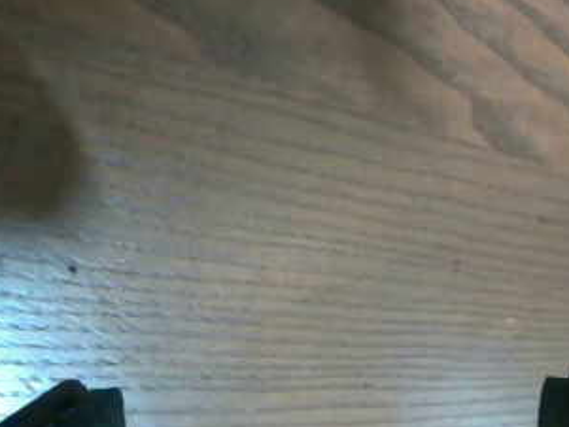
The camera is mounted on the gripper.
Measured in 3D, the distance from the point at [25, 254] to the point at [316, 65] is 7.2 centimeters.
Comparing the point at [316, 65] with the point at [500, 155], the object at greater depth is the point at [500, 155].
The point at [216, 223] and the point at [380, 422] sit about 8.9 centimeters from each other.
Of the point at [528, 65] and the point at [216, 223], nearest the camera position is the point at [216, 223].
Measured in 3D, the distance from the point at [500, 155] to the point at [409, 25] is 5.3 centimeters.
